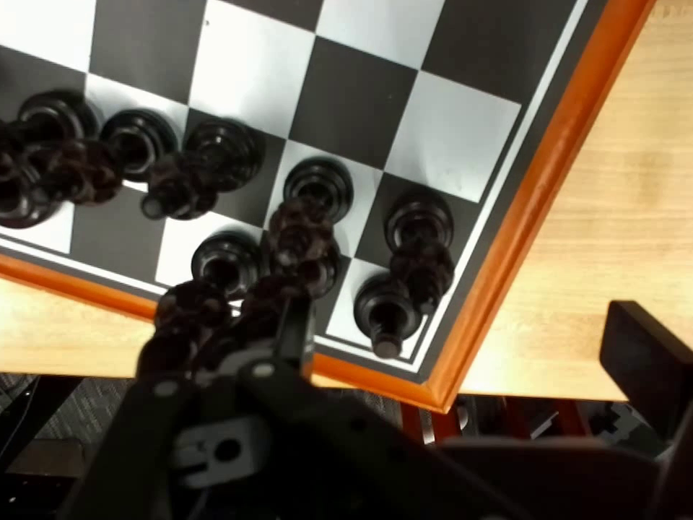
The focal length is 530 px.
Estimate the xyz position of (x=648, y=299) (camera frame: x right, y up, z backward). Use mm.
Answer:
(139, -18, -239)

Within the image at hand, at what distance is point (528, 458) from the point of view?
9.0 cm

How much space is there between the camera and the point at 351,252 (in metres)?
0.223

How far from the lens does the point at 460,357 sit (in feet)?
0.812

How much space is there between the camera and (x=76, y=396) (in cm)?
155.3

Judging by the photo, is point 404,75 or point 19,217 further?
point 19,217

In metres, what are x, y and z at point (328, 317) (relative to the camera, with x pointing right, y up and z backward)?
(-0.008, -0.026, -0.238)

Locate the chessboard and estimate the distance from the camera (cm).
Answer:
(356,102), 19.9 cm

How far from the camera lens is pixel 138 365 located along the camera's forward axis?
0.516ft

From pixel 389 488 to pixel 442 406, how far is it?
190 mm

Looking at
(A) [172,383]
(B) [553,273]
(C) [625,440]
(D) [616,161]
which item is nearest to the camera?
(A) [172,383]

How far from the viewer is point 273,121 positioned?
0.673 feet

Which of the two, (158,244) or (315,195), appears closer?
(315,195)

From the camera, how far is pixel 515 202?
8.33 inches

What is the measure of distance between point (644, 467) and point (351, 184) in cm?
14.6

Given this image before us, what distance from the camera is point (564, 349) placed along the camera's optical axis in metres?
0.254

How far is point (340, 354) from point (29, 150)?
0.146 metres

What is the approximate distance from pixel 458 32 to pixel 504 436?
4.146 feet
